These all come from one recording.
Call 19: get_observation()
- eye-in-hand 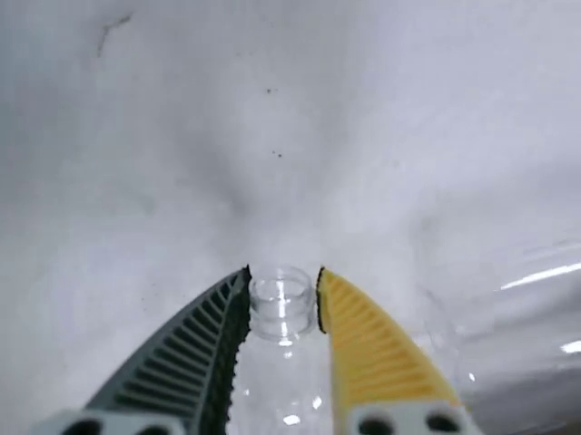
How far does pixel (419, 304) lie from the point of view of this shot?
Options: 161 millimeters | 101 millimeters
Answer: 161 millimeters
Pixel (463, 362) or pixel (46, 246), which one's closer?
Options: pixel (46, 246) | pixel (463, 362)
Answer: pixel (46, 246)
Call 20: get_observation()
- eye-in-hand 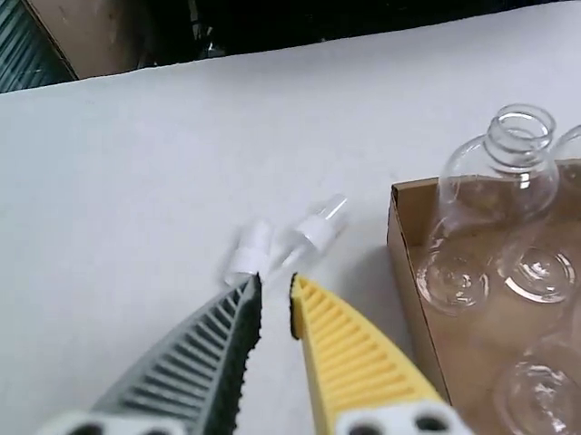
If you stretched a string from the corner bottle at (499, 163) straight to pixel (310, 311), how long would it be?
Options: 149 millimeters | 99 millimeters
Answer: 99 millimeters
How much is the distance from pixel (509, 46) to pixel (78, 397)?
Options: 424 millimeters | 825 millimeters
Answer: 424 millimeters
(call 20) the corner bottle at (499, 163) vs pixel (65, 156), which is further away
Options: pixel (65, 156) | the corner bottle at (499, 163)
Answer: pixel (65, 156)
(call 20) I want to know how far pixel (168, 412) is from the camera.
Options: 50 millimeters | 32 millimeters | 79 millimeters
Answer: 79 millimeters
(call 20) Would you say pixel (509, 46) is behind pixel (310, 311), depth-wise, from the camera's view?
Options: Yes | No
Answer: Yes
